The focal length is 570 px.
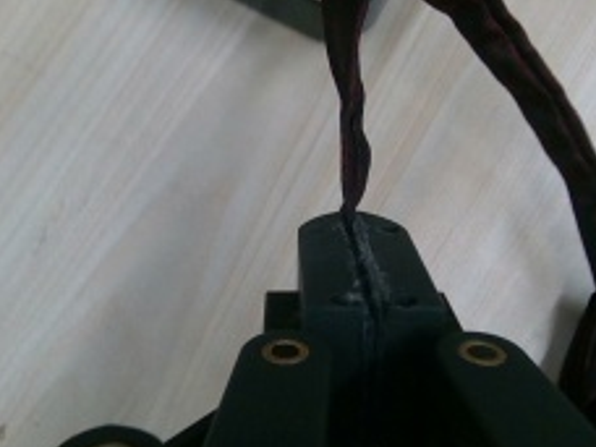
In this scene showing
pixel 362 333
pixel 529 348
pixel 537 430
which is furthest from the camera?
pixel 529 348

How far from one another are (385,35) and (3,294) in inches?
6.41

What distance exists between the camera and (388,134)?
0.202 meters

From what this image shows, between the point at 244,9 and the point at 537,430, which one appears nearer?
the point at 537,430

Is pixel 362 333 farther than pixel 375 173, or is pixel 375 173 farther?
pixel 375 173

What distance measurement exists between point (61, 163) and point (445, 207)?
0.136m

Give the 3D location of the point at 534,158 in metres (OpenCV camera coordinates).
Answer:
(0.084, -0.023, 0.202)

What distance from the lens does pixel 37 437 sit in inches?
7.48

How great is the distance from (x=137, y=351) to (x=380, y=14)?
0.148 metres

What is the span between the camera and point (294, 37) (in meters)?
0.206

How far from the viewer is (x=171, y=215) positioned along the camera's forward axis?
0.198 meters

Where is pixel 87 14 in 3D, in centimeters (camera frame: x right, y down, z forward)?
(-7.7, -7.6, 20.6)

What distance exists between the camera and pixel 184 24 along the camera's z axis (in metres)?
0.206

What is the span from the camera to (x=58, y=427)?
0.624 ft

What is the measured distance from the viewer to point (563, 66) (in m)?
0.206

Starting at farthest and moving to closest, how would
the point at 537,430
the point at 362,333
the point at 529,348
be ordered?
the point at 529,348
the point at 362,333
the point at 537,430

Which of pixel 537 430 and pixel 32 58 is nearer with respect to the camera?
pixel 537 430

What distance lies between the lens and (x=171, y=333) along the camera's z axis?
194 millimetres

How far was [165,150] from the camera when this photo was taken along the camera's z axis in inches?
7.91

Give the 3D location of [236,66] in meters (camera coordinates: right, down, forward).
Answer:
(-0.022, -0.056, 0.204)

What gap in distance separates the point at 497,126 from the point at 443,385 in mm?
152
